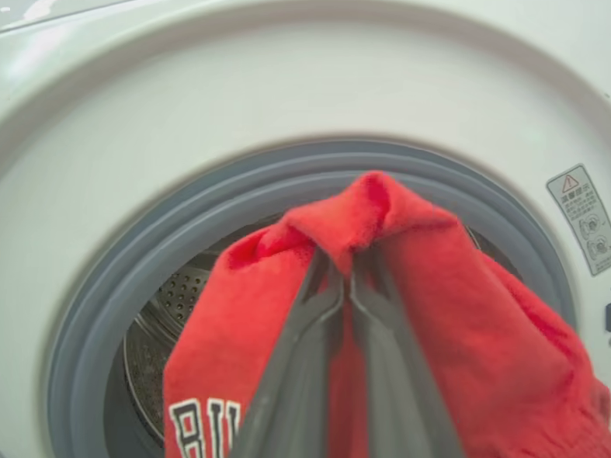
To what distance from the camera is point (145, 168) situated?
192mm

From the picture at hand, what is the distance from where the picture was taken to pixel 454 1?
0.163m

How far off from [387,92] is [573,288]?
7.35 inches

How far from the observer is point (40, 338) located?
21.6cm

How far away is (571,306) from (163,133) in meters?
0.274

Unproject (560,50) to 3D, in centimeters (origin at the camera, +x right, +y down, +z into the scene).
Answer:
(12.6, -8.9, 17.1)

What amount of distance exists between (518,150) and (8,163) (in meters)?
0.255

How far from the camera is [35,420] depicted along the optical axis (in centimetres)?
23.0

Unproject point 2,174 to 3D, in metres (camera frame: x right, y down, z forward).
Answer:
(-0.137, -0.025, 0.187)

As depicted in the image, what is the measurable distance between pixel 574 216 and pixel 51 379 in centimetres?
31.9

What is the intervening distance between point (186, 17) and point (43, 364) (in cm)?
19.3

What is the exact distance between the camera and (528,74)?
0.607 ft

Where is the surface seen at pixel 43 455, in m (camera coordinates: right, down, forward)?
(-0.151, 0.131, 0.237)

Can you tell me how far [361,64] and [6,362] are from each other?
24.0 centimetres

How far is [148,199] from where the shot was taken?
198mm

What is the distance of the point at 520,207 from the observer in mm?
216

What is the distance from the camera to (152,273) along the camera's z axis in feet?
0.681

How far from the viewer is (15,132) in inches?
6.96
